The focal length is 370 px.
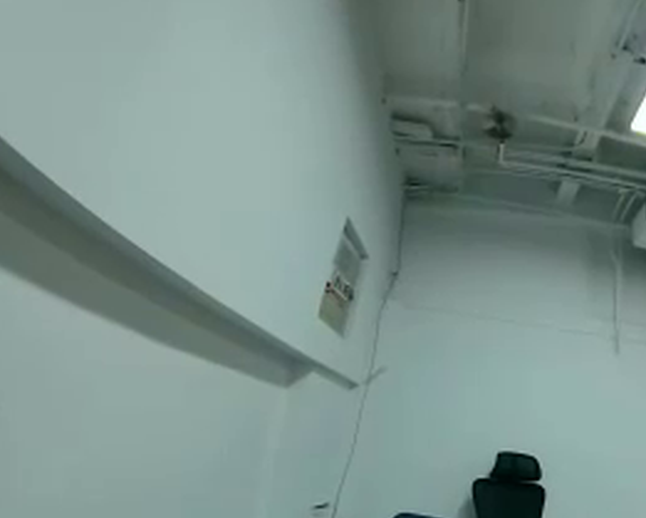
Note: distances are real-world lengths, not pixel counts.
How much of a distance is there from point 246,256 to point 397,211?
1636 mm

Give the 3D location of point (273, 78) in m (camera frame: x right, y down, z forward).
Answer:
(-0.181, -0.568, 1.279)

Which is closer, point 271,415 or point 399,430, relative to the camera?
point 271,415

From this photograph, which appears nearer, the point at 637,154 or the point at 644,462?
the point at 644,462

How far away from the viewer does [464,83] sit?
1.943 m

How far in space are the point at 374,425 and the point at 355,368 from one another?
1.355 feet

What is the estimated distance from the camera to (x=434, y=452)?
6.799 feet

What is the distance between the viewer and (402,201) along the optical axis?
279.8cm

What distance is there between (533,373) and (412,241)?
1302mm

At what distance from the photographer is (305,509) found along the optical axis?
1.849 metres

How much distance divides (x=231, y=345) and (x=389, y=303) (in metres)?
1.392

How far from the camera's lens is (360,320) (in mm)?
2272

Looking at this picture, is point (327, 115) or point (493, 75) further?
point (493, 75)

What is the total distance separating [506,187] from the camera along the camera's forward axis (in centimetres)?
265.4

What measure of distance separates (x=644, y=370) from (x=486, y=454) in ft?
4.229

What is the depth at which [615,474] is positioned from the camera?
1.574m

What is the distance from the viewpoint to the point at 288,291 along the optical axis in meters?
1.552

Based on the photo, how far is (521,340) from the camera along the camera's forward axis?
2.206 metres

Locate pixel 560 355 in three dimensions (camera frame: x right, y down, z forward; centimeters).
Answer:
(151.6, 59.2, 206.5)

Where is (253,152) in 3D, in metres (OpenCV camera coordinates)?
(-0.219, -0.324, 1.269)

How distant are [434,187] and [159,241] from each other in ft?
7.082
